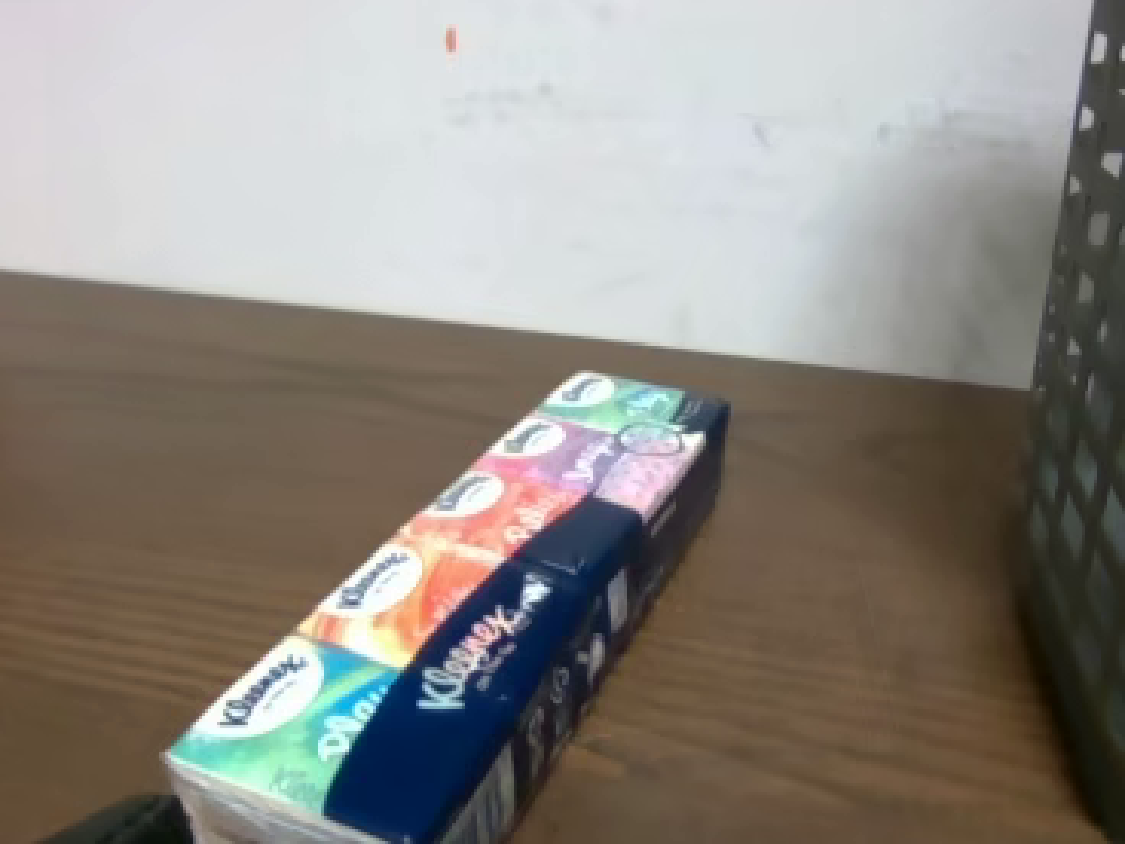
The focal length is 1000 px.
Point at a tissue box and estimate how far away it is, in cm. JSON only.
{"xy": [365, 759], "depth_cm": 25.2}
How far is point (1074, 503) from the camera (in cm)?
33.0
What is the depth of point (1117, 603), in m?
0.290
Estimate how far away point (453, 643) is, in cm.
28.9
